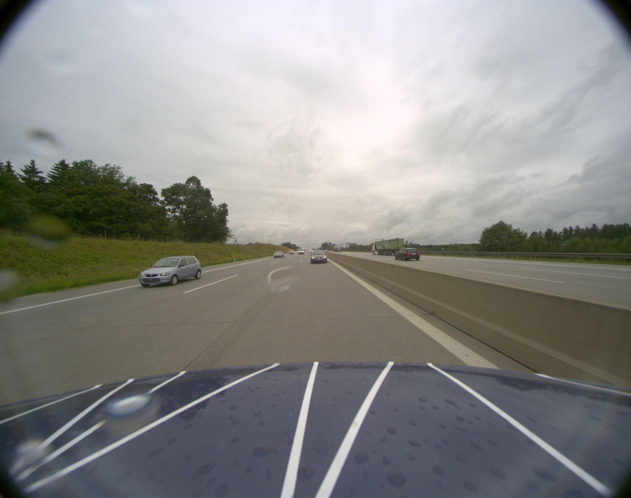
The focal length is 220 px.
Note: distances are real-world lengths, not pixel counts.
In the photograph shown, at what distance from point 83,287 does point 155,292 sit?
6232 mm

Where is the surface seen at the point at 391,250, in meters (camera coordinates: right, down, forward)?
(14.73, -0.13, 43.60)

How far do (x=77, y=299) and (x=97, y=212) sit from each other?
2942 centimetres

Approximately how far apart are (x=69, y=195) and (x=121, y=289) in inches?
1363

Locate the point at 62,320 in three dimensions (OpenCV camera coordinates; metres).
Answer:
(-6.95, 1.87, 6.06)

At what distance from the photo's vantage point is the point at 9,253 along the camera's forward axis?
13.0 meters

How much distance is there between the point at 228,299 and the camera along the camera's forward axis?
25.3 ft

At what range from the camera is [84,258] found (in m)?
17.2

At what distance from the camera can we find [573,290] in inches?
326

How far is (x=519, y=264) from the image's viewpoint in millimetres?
18495

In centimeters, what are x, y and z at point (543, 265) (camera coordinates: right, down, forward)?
(1768, 108, 1724)

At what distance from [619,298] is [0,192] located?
38.9 m

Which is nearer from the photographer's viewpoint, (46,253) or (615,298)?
(615,298)

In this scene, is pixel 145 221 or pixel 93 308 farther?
pixel 145 221

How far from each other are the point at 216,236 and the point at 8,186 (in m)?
40.9

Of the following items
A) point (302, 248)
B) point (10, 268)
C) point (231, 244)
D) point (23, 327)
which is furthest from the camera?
point (302, 248)

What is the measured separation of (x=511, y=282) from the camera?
10570 mm

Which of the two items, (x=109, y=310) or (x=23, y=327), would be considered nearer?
(x=23, y=327)

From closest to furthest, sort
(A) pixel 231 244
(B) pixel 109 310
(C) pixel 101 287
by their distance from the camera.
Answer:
(B) pixel 109 310, (C) pixel 101 287, (A) pixel 231 244

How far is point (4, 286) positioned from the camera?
11.3 metres

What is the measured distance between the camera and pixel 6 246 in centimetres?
1390

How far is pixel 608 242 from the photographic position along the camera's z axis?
191ft

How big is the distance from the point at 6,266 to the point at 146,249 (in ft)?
40.8
